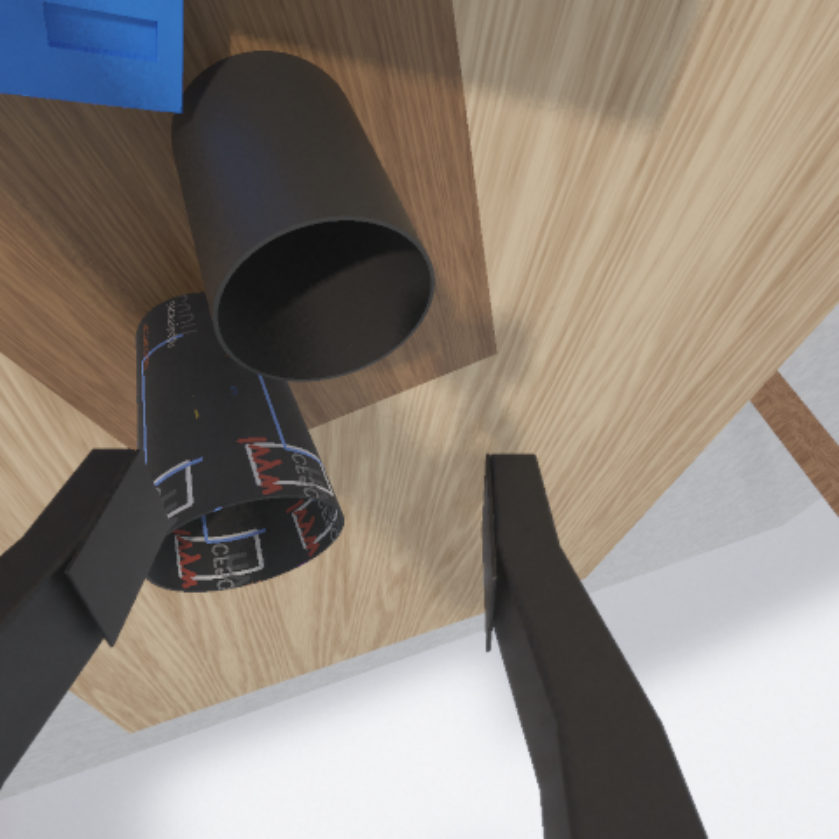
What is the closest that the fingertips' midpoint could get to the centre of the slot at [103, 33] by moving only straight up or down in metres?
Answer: About 0.036 m
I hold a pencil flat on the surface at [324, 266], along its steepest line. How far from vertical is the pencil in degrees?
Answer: About 0°
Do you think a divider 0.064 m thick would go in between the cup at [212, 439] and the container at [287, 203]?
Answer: No
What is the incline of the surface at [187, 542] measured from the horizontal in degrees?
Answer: About 85°
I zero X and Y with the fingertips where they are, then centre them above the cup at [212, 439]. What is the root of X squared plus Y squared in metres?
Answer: About 0.126 m
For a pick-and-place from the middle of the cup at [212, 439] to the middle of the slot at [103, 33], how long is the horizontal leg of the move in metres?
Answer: About 0.151 m
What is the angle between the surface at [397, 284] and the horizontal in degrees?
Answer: About 90°
